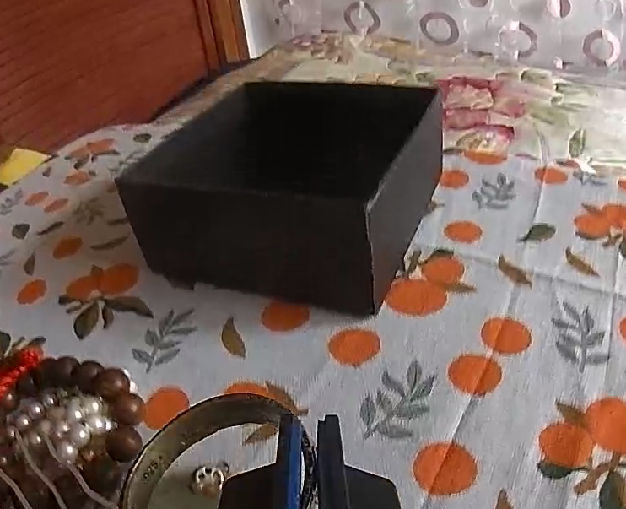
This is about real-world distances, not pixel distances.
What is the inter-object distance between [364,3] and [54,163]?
1.916 m

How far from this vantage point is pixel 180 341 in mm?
225

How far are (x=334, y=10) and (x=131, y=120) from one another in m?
1.302

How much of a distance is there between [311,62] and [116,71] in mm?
491

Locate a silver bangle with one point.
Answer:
(186,452)

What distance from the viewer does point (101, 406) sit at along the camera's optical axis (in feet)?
0.570

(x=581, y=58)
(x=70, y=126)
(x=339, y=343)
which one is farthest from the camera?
(x=581, y=58)

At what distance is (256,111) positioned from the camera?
321 mm

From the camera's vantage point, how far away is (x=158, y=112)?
1.202m

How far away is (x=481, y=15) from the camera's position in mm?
1834

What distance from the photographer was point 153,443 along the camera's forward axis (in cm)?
14.4

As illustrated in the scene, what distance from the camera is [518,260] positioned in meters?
0.237

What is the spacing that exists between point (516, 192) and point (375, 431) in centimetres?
17.5

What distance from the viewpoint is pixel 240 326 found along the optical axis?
0.746 feet

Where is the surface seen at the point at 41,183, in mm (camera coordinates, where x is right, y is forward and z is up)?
(-229, 396, 64)

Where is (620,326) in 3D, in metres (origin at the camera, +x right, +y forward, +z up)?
(0.133, 0.195, -0.028)

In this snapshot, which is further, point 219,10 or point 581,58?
point 581,58

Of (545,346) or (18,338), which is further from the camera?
(18,338)
